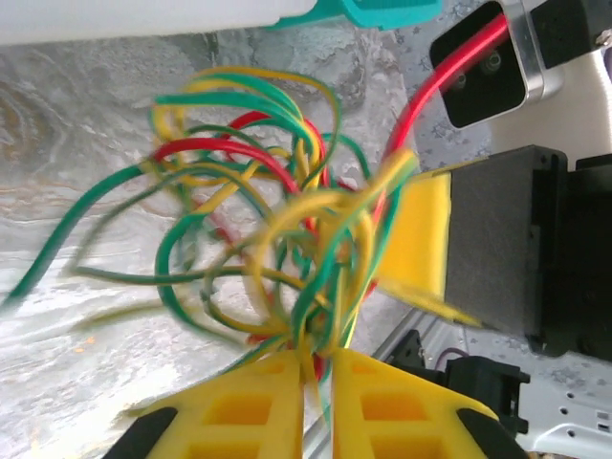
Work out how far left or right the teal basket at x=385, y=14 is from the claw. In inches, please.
2.3 in to the right

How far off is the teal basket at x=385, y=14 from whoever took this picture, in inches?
12.1 in

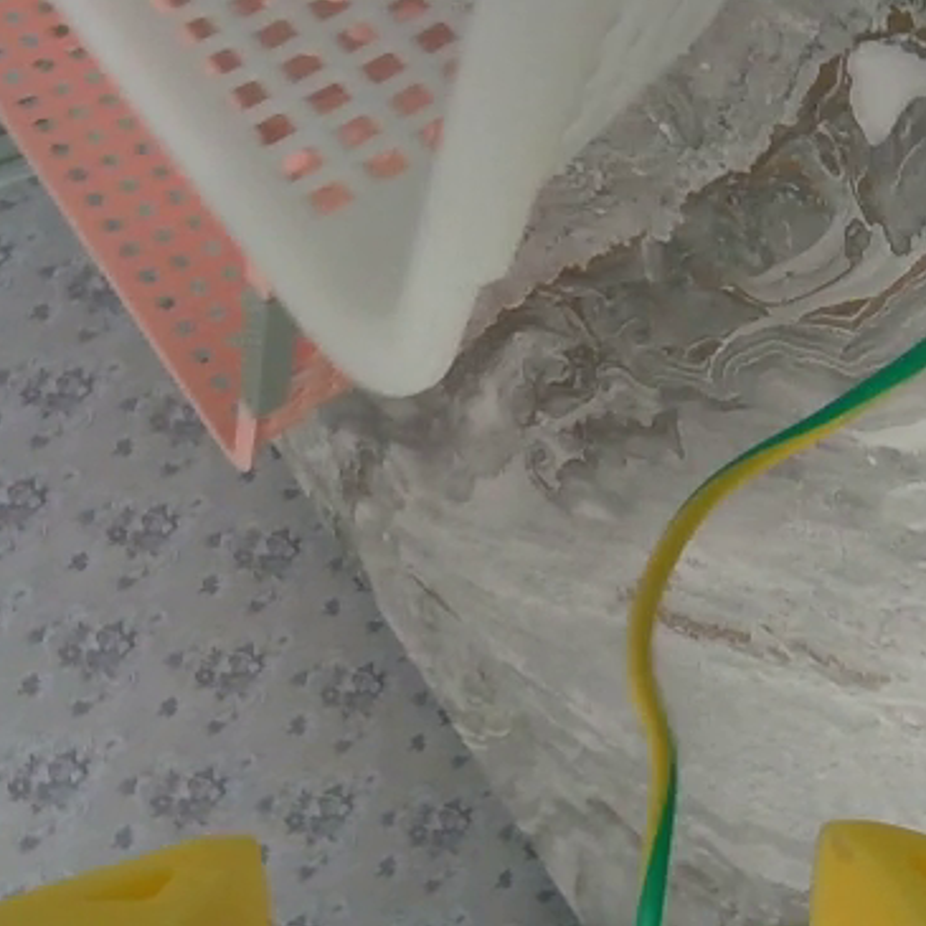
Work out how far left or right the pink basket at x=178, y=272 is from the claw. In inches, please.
6.1 in to the left

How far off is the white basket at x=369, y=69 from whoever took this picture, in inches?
8.5 in

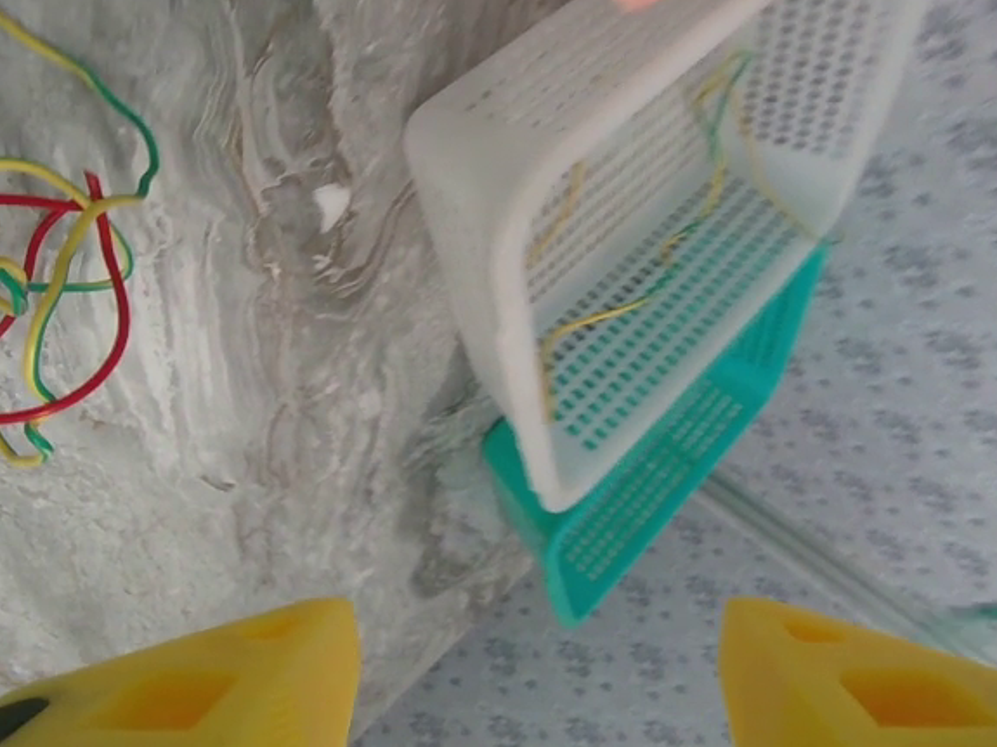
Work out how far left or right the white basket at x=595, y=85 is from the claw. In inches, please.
0.8 in to the right

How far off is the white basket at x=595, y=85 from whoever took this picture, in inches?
9.0 in

